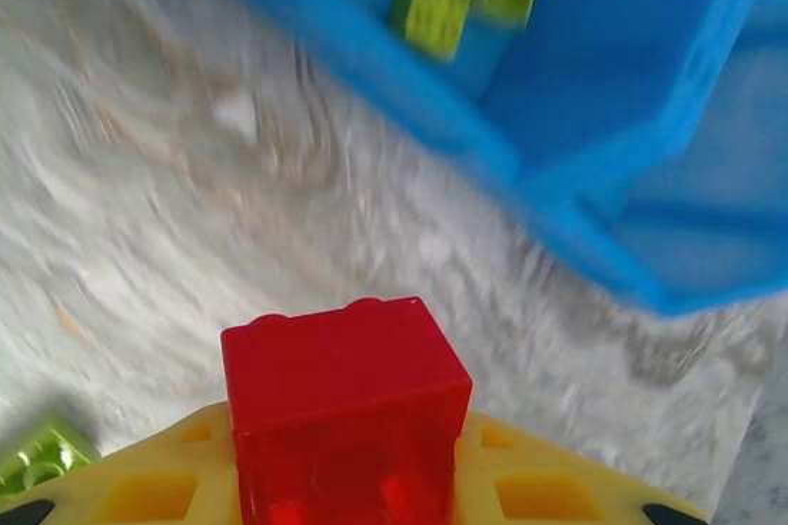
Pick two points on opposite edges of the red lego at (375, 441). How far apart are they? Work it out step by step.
Actual size: about 3.0 cm
Endpoints: (237, 458), (460, 431)
Size in pixels = sqrt((460 - 237)^2 + (458 - 431)^2) = 225 px
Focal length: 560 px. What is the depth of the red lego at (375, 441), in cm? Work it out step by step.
Distance from the camera = focal length * actual size / size in pixels = 560 * 3.0 / 225 = 7.5 cm
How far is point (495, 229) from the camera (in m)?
0.34
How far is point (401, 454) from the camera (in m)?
0.08
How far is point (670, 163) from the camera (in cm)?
37.1
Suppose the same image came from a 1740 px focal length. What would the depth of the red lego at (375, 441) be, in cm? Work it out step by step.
Distance from the camera = focal length * actual size / size in pixels = 1740 * 3.0 / 225 = 23.2 cm
